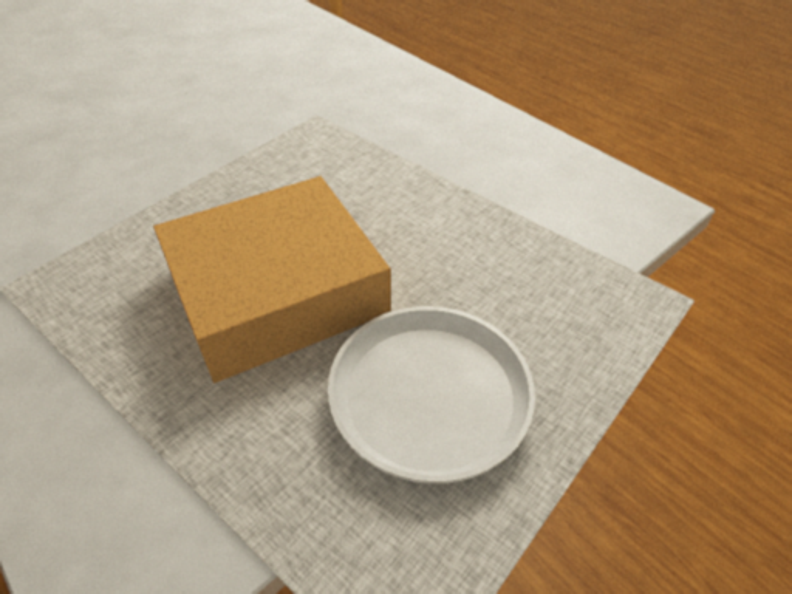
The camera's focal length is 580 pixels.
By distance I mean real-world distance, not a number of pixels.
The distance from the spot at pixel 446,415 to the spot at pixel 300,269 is 161mm.
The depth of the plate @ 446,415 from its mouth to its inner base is 14mm.
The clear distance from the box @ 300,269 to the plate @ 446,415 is 13mm.
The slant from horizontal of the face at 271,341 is 90°.
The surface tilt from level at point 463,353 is 0°.
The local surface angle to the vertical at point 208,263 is 90°.
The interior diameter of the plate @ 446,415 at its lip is 146mm.
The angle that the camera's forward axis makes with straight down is 43°.
